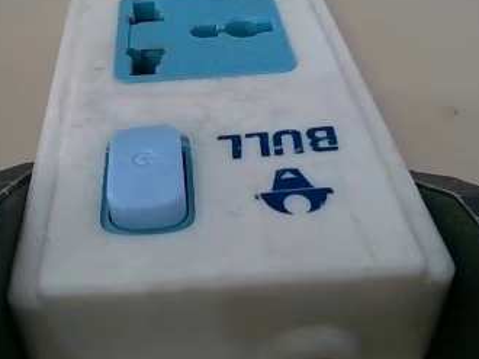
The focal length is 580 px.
How wide is the switch, for grasping purposes in cm?

1.1 centimetres

Along the viewing direction, how far away is the power strip?
A) 7.4 centimetres
B) 25.8 centimetres
C) 3.9 centimetres
D) 13.8 centimetres

A

